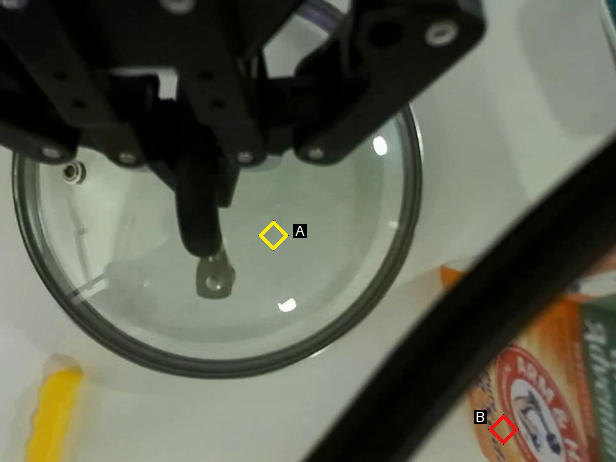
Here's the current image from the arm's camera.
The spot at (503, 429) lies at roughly 175 mm from the camera.
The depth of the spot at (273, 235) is 208 mm.
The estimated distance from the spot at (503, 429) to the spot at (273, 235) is 118 mm.
